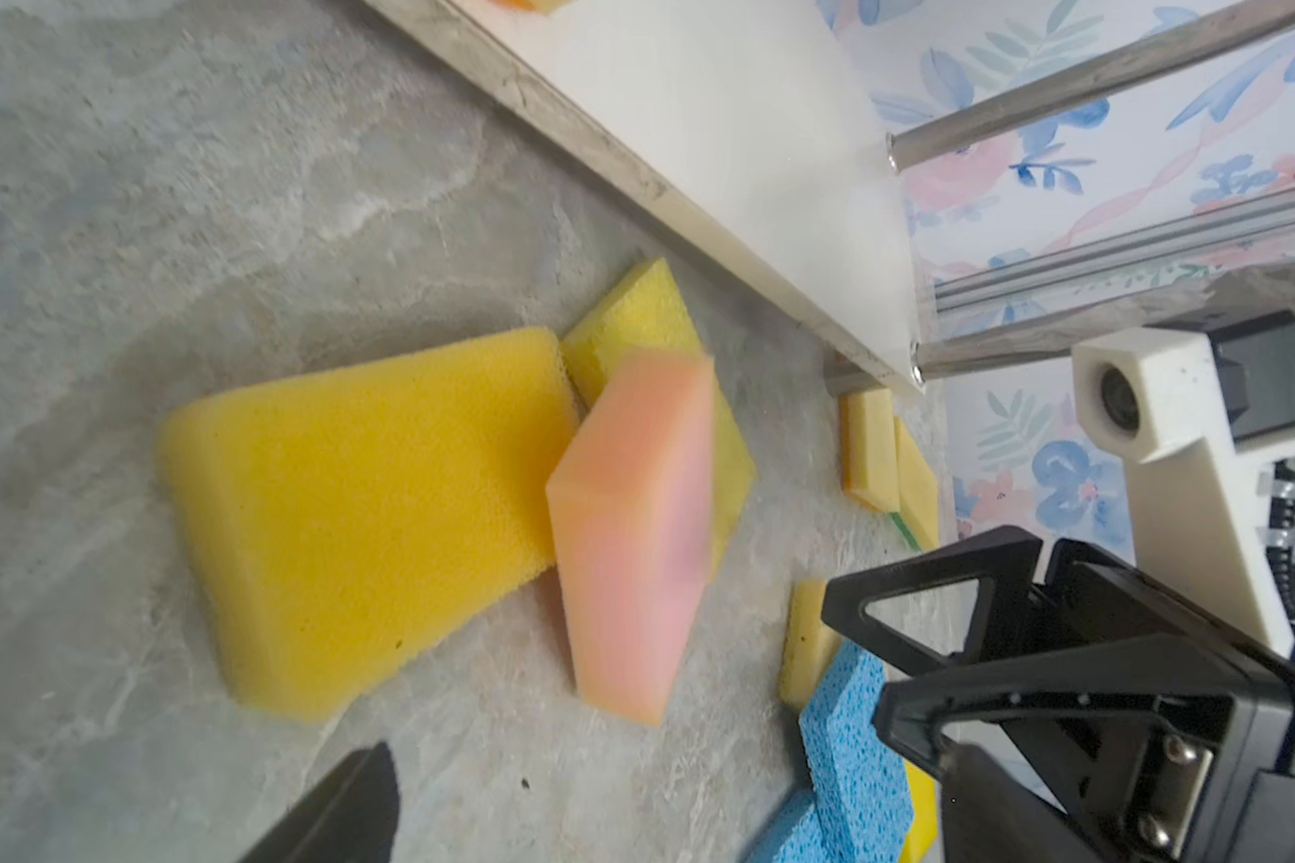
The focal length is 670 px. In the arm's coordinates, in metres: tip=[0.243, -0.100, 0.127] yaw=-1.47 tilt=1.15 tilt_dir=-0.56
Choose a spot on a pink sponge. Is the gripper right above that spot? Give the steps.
Pink sponge: pixel (627, 487)
Going straight down, the gripper lands at: (252, 735)
Offset right in the picture ≈ 0.056 m
Offset up in the picture ≈ 0.057 m
Picture right, in the arm's axes = (cos(yaw), sin(yaw)) = (cos(-1.47), sin(-1.47)) = (0.101, -0.995)
Picture up, in the arm's axes = (-sin(yaw), cos(yaw)) = (0.995, 0.101)
Move = offset right × picture right + offset up × picture up = 0.056 × (0.101, -0.995) + 0.057 × (0.995, 0.101) = (0.062, -0.050) m
Target = tip + move = (0.243, -0.100) + (0.062, -0.050) = (0.305, -0.150) m
Distance to move = √(0.062² + (-0.050)²) = 0.080 m
Lined up (within 0.02 m)? 0.080 ≥ 0.02, so no
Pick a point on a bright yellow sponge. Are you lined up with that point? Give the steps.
Bright yellow sponge: pixel (354, 483)
Going straight down, the gripper lands at: (252, 735)
Offset right in the picture ≈ 0.000 m
Offset up in the picture ≈ 0.053 m
Picture right, in the arm's axes = (cos(yaw), sin(yaw)) = (cos(-1.47), sin(-1.47)) = (0.101, -0.995)
Picture up, in the arm's axes = (-sin(yaw), cos(yaw)) = (0.995, 0.101)
Move = offset right × picture right + offset up × picture up = 0.000 × (0.101, -0.995) + 0.053 × (0.995, 0.101) = (0.053, 0.005) m
Target = tip + move = (0.243, -0.100) + (0.053, 0.005) = (0.296, -0.095) m
Distance to move = √(0.053² + 0.005²) = 0.053 m
Lined up (within 0.02 m)? 0.053 ≥ 0.02, so no
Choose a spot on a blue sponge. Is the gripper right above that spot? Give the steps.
Blue sponge: pixel (866, 812)
Going straight down, the gripper lands at: (252, 735)
Offset right in the picture ≈ 0.307 m
Offset up in the picture ≈ -0.058 m
Picture right, in the arm's axes = (cos(yaw), sin(yaw)) = (cos(-1.47), sin(-1.47)) = (0.101, -0.995)
Picture up, in the arm's axes = (-sin(yaw), cos(yaw)) = (0.995, 0.101)
Move = offset right × picture right + offset up × picture up = 0.307 × (0.101, -0.995) + (-0.058) × (0.995, 0.101) = (-0.027, -0.311) m
Target = tip + move = (0.243, -0.100) + (-0.027, -0.311) = (0.216, -0.411) m
Distance to move = √((-0.027)² + (-0.311)²) = 0.312 m
Lined up (within 0.02 m)? 0.312 ≥ 0.02, so no
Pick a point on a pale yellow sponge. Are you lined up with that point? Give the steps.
Pale yellow sponge: pixel (640, 317)
Going straight down, the gripper lands at: (252, 735)
Offset right in the picture ≈ 0.119 m
Offset up in the picture ≈ 0.144 m
Picture right, in the arm's axes = (cos(yaw), sin(yaw)) = (cos(-1.47), sin(-1.47)) = (0.101, -0.995)
Picture up, in the arm's axes = (-sin(yaw), cos(yaw)) = (0.995, 0.101)
Move = offset right × picture right + offset up × picture up = 0.119 × (0.101, -0.995) + 0.144 × (0.995, 0.101) = (0.155, -0.104) m
Target = tip + move = (0.243, -0.100) + (0.155, -0.104) = (0.398, -0.204) m
Distance to move = √(0.155² + (-0.104)²) = 0.187 m
Lined up (within 0.02 m)? 0.187 ≥ 0.02, so no
